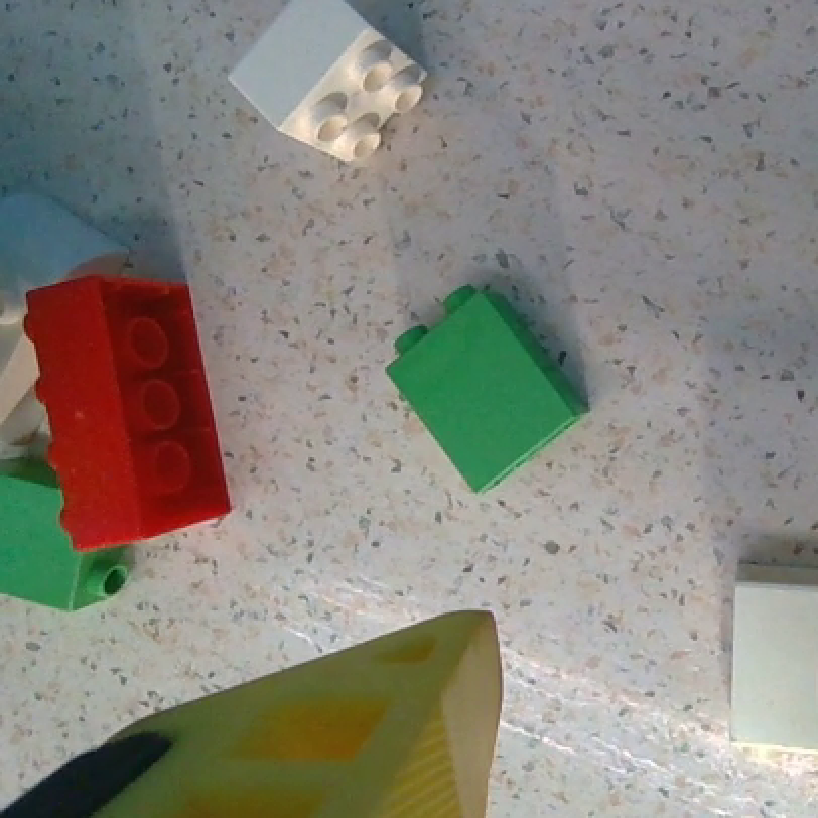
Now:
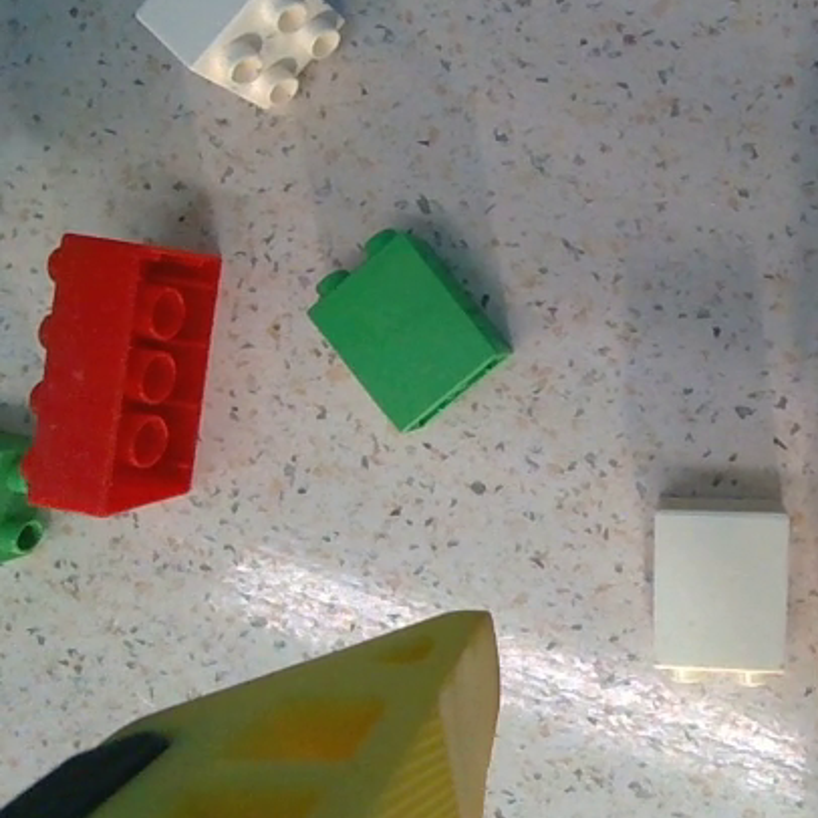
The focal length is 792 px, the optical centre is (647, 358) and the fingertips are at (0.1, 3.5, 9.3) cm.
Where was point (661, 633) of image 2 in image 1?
[739, 708]
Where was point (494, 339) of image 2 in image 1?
[570, 398]
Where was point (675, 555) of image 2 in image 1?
[754, 627]
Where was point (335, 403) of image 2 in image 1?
[410, 458]
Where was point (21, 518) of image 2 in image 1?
[107, 563]
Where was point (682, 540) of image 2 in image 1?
[761, 612]
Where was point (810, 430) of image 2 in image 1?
out of view
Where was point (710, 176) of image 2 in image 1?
[796, 233]
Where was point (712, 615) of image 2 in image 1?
[792, 693]
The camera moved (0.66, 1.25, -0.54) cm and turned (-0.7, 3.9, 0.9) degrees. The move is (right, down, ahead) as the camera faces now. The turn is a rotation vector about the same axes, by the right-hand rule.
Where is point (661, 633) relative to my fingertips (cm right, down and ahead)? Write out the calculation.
Match in image 1: (739, 708)
Lens distortion: small
Corrected for the turn = (739, 708) rotated by (0.7, -3.9, -0.9) degrees = (690, 693)
Shift in y = 693 − 633 = 60 px
Pixels from centre = 693 − 358 = 335 px
Depth = (focal length × move down − pixels from centre × move ahead) / shift = (792 × 1.25 − 335 × (-0.54)) / 60 = (990 − (-180.9)) / 60 = 1170.9 / 60 = 19.5 cm
Right of the camera = (x − centre x) × depth / focal length = (661 − 647) × 19.5 / 792 = 0.3 cm
Down from the camera = (y − centre y) × depth / focal length = (633 − 358) × 19.5 / 792 = 6.8 cm
Offset = (right, down, depth) − fingertips = (0.3, 6.8, 19.5) − (0.1, 3.5, 9.3) = (0.2, 3.3, 10.2) cm
Between the fingers? no
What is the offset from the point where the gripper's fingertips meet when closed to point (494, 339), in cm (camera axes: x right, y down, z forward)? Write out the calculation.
Match in image 1: (570, 398)
Lens distortion: small
Corrected for the turn = (570, 398) rotated by (0.7, -3.9, -0.9) degrees = (516, 390)
Shift in y = 390 − 339 = 51 px
Pixels from centre = 390 − 358 = 32 px
Depth = (focal length × move down − pixels from centre × move ahead) / shift = (792 × 1.25 − 32 × (-0.54)) / 51 = (990 − (-17.28)) / 51 = 1007.28 / 51 = 19.8 cm
Right of the camera = (x − centre x) × depth / focal length = (494 − 647) × 19.8 / 792 = -3.8 cm
Down from the camera = (y − centre y) × depth / focal length = (339 − 358) × 19.8 / 792 = -0.5 cm
Offset = (right, down, depth) − fingertips = (-3.8, -0.5, 19.8) − (0.1, 3.5, 9.3) = (-3.9, -4.0, 10.5) cm
Between the fingers? no
